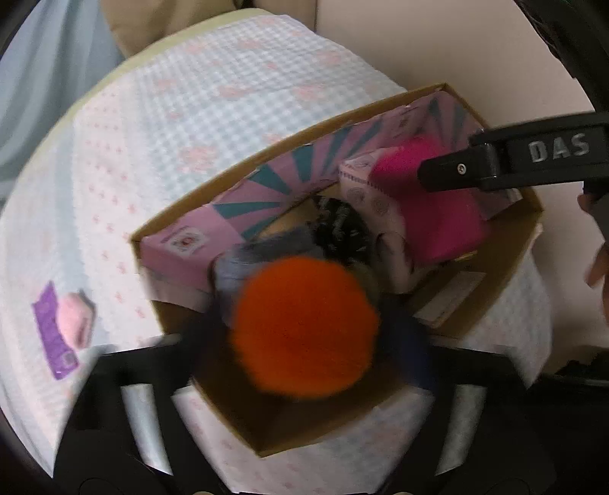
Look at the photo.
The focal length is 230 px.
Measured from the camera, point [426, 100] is 19.2 cm away.
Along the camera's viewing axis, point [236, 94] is 28.6 cm out.
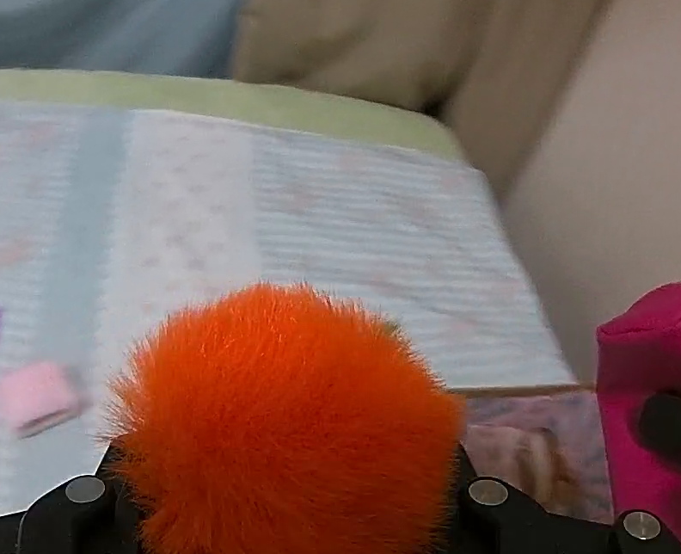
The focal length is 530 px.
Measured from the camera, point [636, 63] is 67.0 cm away.
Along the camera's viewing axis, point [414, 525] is 7.7 cm out.
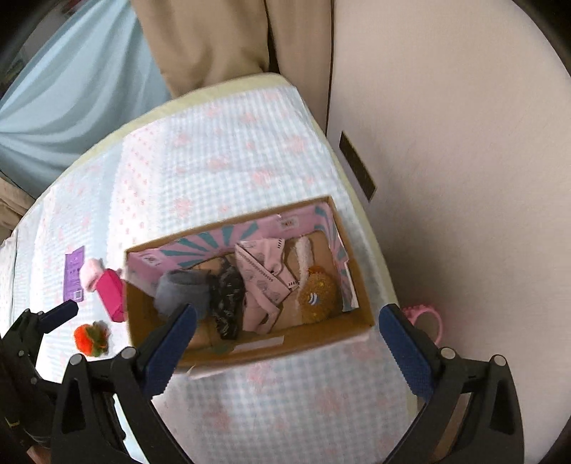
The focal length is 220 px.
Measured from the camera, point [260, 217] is 27.1 cm away.
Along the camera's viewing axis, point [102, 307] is 34.1 cm out.
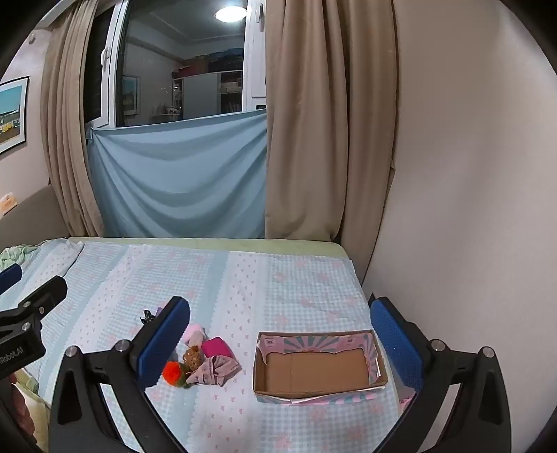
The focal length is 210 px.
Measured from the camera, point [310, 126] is 77.2 cm away.
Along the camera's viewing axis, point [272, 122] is 80.7 cm out.
